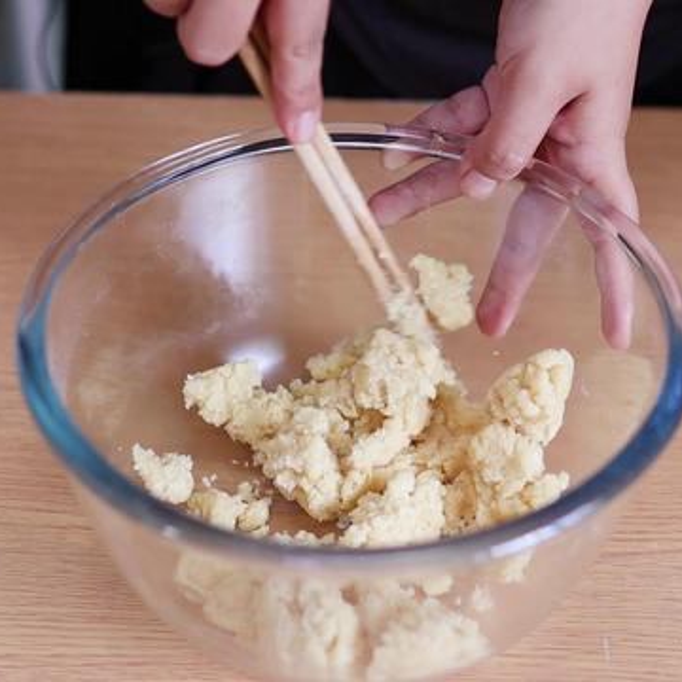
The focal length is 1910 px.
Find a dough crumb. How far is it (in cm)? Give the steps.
Location: (444, 292)
Endpoints: (423, 254), (463, 326)
Apparent size = √((463 − 423)² + (326 − 254)²) = 82 px
Actual size ≈ 3.3 cm
Depth = focal length × actual size / apparent size = 1910 × 3.3 / 82 = 76.9 cm
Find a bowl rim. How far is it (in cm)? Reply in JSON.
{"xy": [351, 556], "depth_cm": 57.8}
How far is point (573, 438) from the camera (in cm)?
71.4
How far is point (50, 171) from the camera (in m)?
0.867
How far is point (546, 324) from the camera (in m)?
0.762
